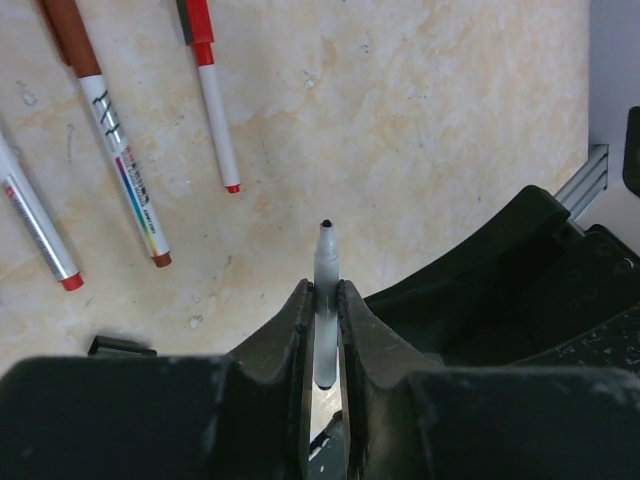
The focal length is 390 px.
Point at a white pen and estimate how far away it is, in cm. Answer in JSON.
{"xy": [16, 185], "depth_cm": 16.8}
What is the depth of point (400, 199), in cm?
34.0
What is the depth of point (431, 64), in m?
0.328
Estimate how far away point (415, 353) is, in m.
0.082
